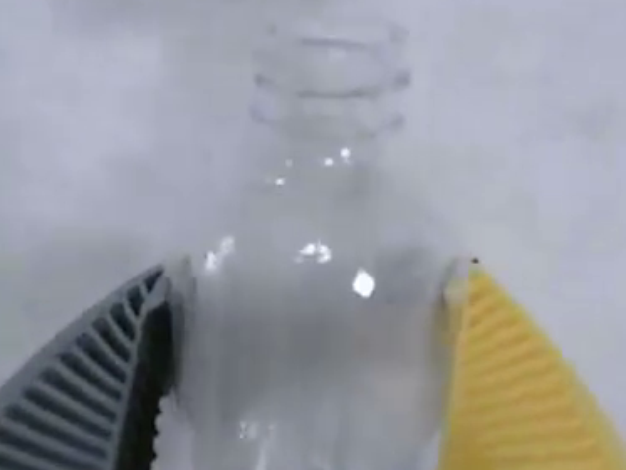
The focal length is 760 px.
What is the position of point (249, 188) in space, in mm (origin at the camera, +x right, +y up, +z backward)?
(-10, 8, -124)

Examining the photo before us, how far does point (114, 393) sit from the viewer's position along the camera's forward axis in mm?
99

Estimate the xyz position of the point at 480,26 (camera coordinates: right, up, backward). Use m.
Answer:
(0.026, 0.032, -0.115)

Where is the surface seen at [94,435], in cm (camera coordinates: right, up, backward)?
(-2.6, -2.4, -9.3)

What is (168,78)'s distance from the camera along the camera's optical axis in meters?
0.121

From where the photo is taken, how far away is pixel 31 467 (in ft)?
0.287

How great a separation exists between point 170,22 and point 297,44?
0.81 inches

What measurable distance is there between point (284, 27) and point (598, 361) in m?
0.081

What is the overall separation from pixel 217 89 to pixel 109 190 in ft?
0.089

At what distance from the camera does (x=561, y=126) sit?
12.1 centimetres

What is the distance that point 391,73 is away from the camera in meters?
0.118

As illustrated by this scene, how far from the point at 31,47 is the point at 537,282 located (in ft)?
0.309

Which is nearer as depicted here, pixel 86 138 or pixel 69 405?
pixel 69 405

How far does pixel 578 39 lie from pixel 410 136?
0.029 meters

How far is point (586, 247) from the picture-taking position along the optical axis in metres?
0.130

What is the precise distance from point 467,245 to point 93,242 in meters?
0.066

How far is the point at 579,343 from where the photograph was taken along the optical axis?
0.138 meters

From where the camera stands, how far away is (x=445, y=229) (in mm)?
128

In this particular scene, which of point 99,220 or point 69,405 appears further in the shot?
point 99,220

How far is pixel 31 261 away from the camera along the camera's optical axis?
13.8 cm
